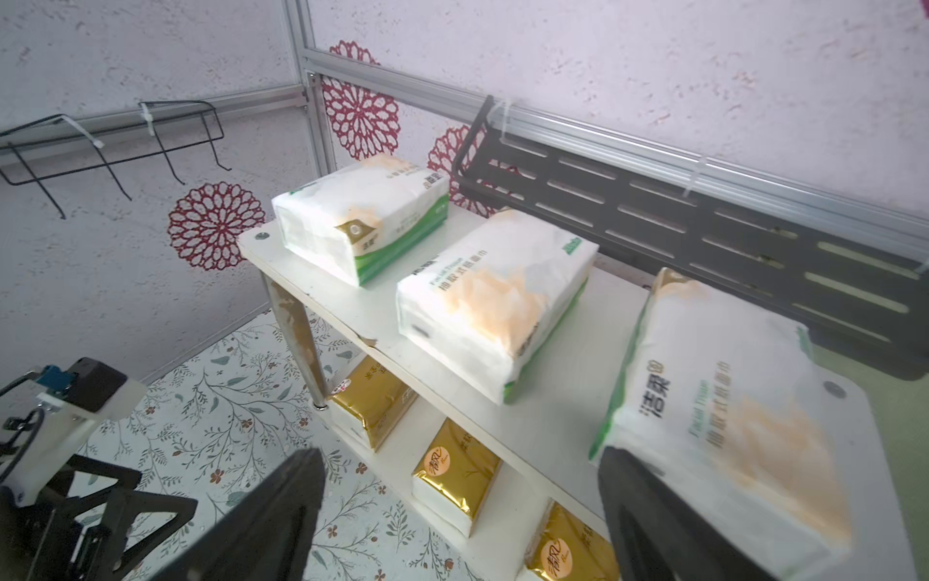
Prompt: Which sits in front relative to the camera, the inner white pack at <482, 303> or the outer white pack at <359, 214>?
Response: the inner white pack

Prompt: Tell me how wide the outer white pack at <359, 214> is. Use centimeters.
Response: 9.3 centimeters

Prompt: wondering how long the outer white pack at <359, 214> is
Use centimeters.
Response: 15.6 centimeters

Prompt: Tell me how far it is between the inner white pack at <482, 303> and the outer white pack at <359, 214>. Use centimeters.
Response: 12.5 centimeters

